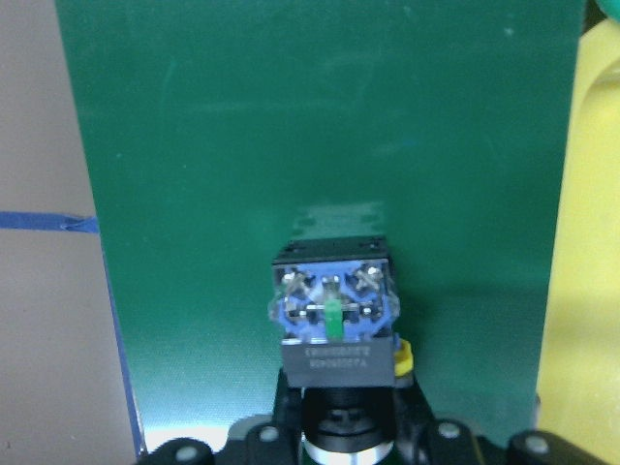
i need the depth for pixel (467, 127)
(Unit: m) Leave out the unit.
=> 0.133
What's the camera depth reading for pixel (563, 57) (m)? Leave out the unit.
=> 0.124
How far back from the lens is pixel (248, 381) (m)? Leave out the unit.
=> 0.171
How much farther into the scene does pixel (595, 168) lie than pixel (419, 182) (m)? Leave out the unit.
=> 0.054
